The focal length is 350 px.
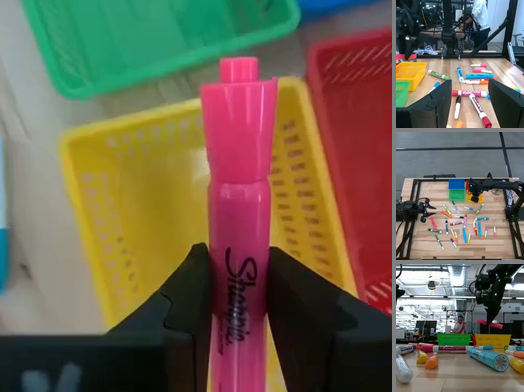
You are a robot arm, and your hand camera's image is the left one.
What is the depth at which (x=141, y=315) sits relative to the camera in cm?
6.5

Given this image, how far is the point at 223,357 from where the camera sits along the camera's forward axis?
9.4cm

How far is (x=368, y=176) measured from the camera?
221 mm

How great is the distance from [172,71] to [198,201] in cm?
7.9

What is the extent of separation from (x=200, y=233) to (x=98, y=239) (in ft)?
0.23

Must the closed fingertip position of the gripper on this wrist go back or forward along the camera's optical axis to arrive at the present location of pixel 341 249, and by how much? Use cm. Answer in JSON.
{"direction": "forward", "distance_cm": 5.5}

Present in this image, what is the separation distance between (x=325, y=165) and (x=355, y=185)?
0.07 m

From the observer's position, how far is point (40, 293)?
0.672 ft

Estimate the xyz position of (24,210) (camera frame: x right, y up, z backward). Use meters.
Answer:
(-0.098, -0.008, -0.203)

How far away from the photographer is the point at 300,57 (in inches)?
8.50

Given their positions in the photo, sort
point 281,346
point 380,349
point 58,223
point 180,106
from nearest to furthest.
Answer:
point 380,349, point 281,346, point 180,106, point 58,223

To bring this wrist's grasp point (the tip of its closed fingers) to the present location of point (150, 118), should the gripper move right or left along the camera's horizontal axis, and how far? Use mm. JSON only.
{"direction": "left", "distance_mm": 32}

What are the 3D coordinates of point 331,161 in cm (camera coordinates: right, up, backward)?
(6.3, 1.6, -16.3)

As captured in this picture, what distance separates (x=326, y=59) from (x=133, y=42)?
10.7 cm

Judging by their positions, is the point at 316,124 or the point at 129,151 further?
the point at 129,151

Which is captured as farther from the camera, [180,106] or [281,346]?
[180,106]

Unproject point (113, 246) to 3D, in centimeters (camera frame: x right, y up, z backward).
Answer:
(-4.1, -2.5, -17.7)

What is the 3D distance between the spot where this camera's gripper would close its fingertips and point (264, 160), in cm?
3.6

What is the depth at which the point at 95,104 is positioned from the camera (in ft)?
0.68

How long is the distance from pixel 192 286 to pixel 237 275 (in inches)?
0.67

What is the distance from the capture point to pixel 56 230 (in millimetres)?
205

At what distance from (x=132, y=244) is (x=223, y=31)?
0.14 metres

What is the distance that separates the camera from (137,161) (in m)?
0.20

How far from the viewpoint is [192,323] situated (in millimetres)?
62

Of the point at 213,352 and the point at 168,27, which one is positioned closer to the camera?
the point at 213,352

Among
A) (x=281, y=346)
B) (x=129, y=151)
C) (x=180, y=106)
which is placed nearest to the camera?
(x=281, y=346)

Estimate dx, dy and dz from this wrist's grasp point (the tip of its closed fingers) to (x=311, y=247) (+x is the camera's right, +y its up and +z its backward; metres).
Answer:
(0.048, -0.008, -0.078)
